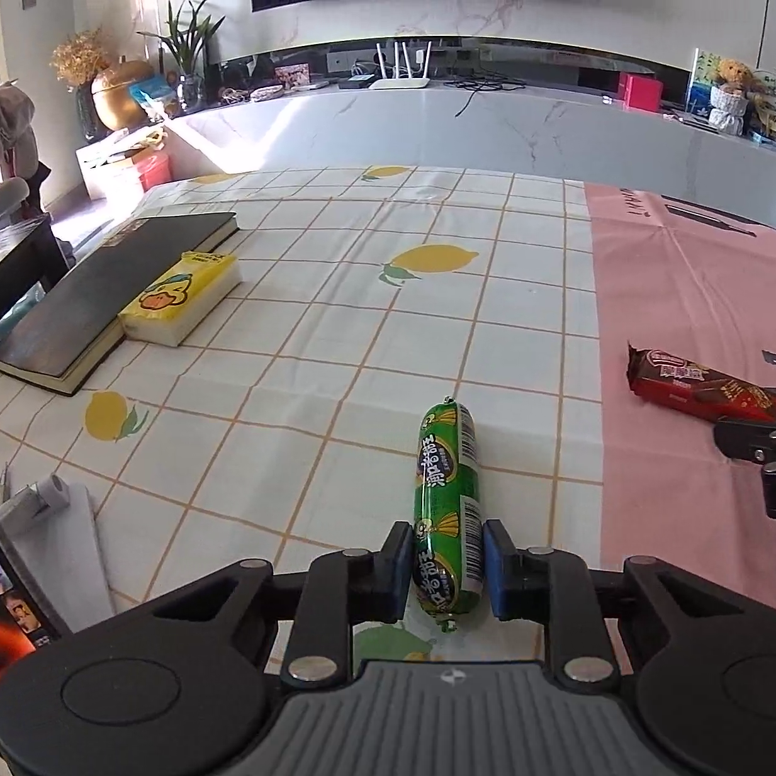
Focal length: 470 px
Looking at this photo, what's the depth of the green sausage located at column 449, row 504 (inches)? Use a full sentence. From where the picture was taken, the green sausage located at column 449, row 504 is about 5.8 in away.
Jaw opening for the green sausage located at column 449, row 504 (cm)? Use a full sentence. From the image, the width of the green sausage located at column 449, row 504 is estimated at 2.1 cm.
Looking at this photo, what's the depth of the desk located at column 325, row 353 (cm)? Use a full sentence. Relative to the camera, the desk located at column 325, row 353 sits at a depth of 23.7 cm.
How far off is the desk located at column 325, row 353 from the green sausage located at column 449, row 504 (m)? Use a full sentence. The actual distance between the green sausage located at column 449, row 504 and the desk located at column 325, row 353 is close to 0.127 m.
